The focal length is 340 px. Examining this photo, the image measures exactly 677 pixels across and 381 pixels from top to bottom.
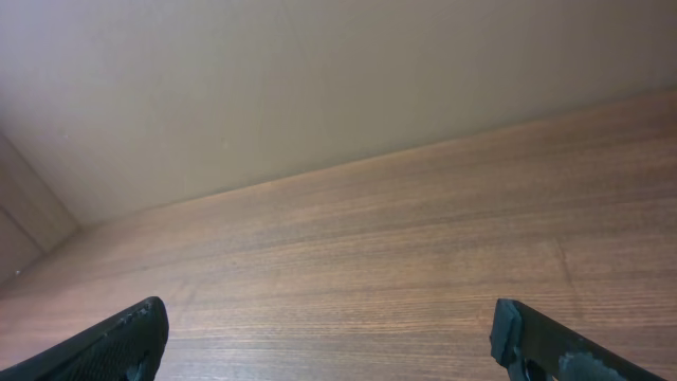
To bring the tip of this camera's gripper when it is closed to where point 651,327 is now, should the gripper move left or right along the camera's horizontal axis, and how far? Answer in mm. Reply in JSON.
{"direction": "right", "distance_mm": 216}

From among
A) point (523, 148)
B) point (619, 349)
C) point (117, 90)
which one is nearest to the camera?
point (619, 349)

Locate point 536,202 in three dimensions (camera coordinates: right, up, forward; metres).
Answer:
(0.223, -0.015, 0.377)

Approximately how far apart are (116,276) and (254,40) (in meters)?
0.48

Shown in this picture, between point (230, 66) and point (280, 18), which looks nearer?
point (280, 18)

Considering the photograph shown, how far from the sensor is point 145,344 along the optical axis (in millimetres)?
83

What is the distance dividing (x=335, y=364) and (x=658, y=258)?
0.908ft

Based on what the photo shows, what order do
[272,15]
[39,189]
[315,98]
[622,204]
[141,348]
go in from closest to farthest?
[141,348] < [622,204] < [272,15] < [315,98] < [39,189]

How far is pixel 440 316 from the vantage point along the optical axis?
0.30 meters

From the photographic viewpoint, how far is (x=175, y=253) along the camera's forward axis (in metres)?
0.60

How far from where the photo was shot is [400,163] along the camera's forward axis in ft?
1.90

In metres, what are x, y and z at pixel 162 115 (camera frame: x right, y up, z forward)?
(-0.359, 0.153, 0.711)

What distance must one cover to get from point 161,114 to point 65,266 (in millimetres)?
398

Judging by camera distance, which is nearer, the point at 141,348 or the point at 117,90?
the point at 141,348

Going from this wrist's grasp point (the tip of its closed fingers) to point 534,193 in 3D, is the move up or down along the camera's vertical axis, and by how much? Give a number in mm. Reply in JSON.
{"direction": "up", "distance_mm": 31}

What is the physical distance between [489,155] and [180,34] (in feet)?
1.83

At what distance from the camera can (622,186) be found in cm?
35.1

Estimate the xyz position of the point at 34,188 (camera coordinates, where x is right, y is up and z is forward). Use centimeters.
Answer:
(-78.0, 0.1, 88.1)

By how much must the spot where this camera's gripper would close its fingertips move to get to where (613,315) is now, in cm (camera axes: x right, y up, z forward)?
(20.3, -5.7, 15.3)

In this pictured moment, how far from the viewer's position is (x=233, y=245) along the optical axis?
0.55 metres

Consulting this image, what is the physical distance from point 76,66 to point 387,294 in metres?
0.76

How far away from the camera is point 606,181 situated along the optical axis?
0.36 meters

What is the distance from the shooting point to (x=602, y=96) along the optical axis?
1.677ft

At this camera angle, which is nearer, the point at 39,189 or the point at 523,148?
the point at 523,148

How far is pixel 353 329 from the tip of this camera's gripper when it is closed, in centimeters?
24.8

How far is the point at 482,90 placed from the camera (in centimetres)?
54.8

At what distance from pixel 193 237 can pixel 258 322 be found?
0.31 meters
